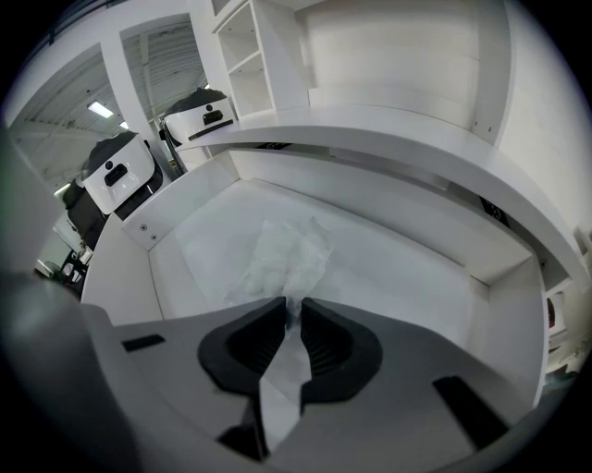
- camera range to the spot at <168, 262> (inches): 7
- the spot at <168, 262> ↔ the spot at <387, 224> distance (inches): 13
- the spot at <380, 147> distance from viewpoint (inches): 3
- direct distance the spot at <271, 153>–the spot at <360, 245> (inches): 8
